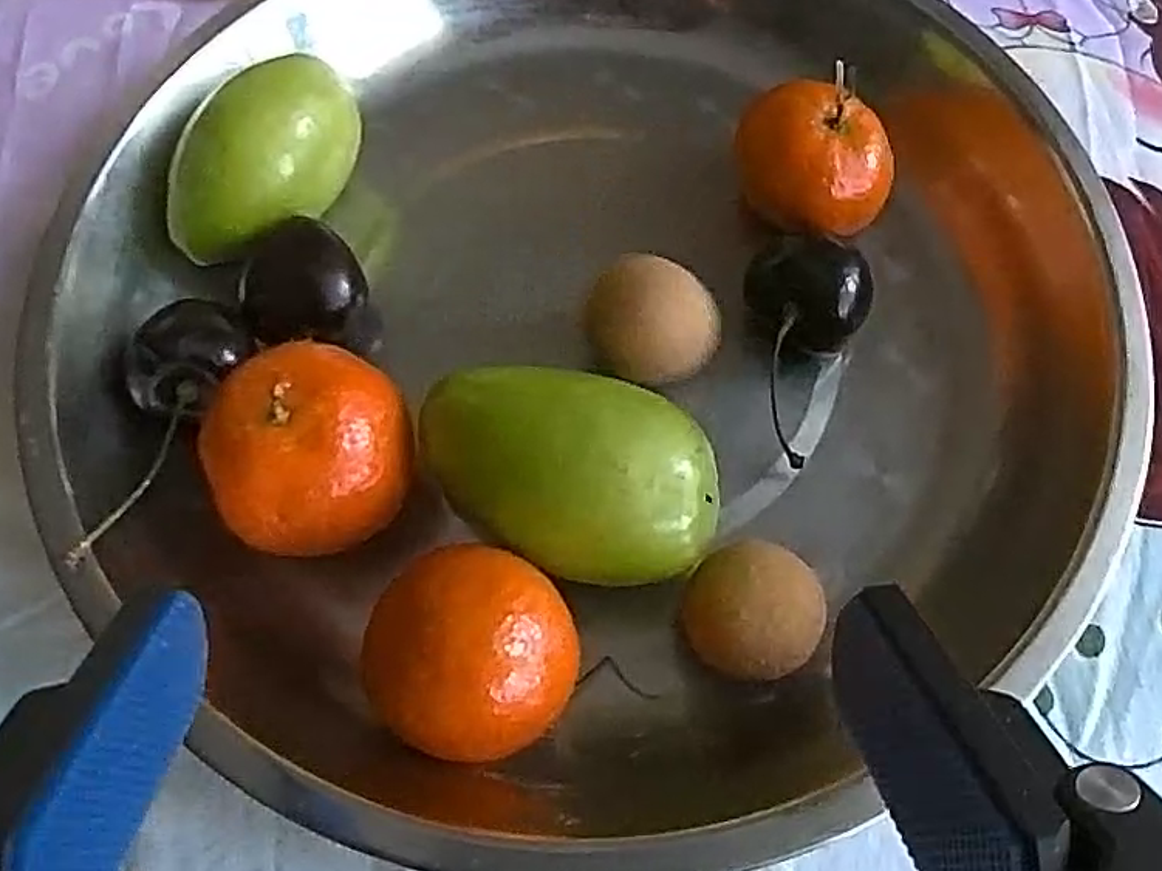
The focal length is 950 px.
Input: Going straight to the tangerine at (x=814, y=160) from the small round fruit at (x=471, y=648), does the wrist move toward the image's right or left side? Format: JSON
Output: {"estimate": "right"}
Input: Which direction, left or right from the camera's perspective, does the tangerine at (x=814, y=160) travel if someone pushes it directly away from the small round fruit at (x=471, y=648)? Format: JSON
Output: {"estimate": "right"}
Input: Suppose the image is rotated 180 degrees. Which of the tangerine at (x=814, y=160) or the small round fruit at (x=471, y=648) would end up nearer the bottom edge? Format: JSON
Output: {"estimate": "the tangerine"}
